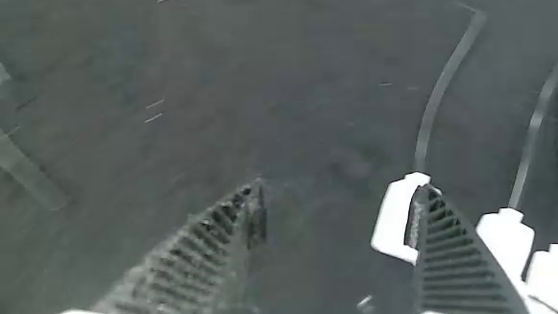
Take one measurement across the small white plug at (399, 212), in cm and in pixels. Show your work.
Real span ≈ 5.8 cm
Endpoints: (392, 257), (407, 173)
Span in the image = √((407 - 392)² + (257 - 173)²) = 85 px
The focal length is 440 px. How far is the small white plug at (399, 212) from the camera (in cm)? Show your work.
Distance from the camera = focal length × real span / span in the image = 440 × 5.8 / 85 = 30.0 cm
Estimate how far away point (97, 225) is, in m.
0.288
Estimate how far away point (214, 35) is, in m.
0.303
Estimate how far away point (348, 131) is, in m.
0.305
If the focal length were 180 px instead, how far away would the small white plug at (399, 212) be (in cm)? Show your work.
Distance from the camera = focal length × real span / span in the image = 180 × 5.8 / 85 = 12.3 cm
